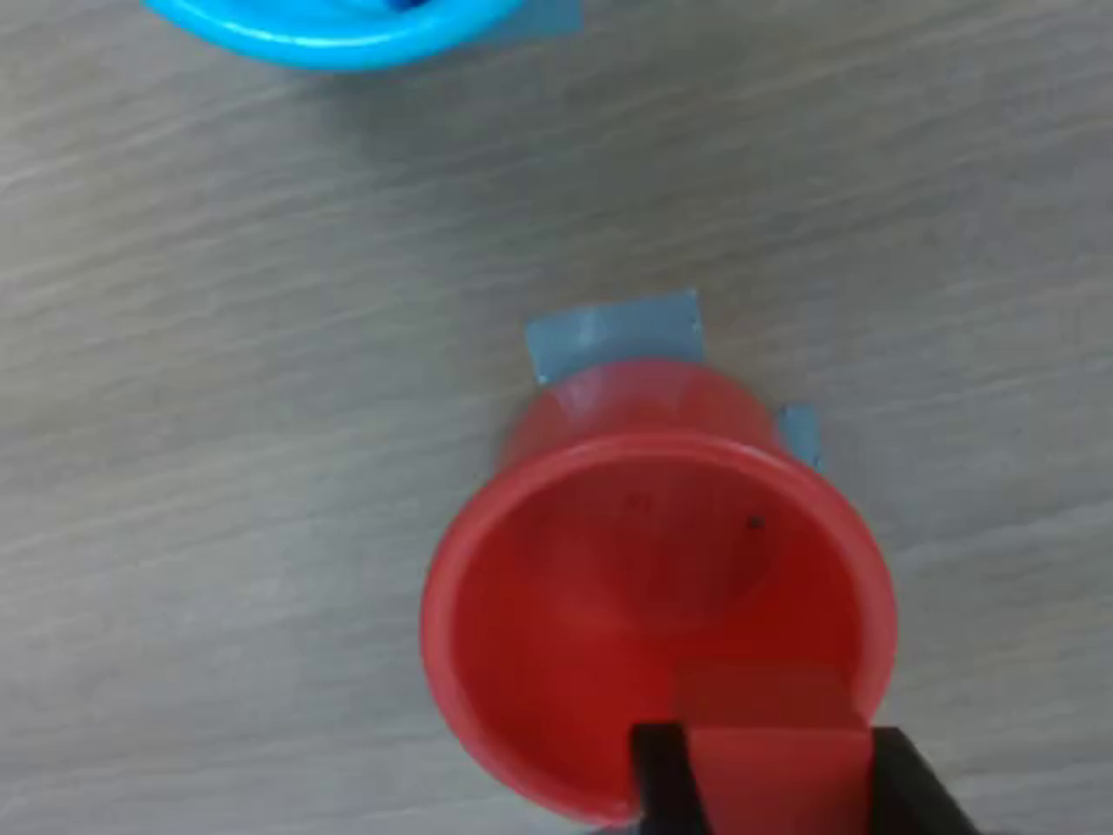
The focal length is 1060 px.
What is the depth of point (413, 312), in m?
0.27
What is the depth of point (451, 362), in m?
0.27
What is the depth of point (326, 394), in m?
0.28
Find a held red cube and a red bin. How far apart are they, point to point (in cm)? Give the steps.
Held red cube: pixel (776, 738), depth ~ 14.2 cm
Red bin: pixel (654, 609), depth ~ 28.5 cm
Gap in the image plane ~ 0.9 cm
Depth gap = 28.5 - 14.2 = 14.3 cm
Straight-line distance = sqrt(gap in the image plane**2 + depth gap**2) = sqrt(0.9**2 + 14.3**2) = 14.3 cm
